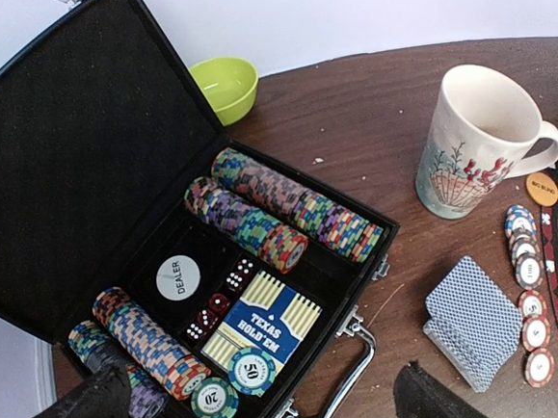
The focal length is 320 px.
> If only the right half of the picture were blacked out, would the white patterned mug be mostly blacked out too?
Yes.
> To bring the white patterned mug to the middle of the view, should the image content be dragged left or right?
Left.
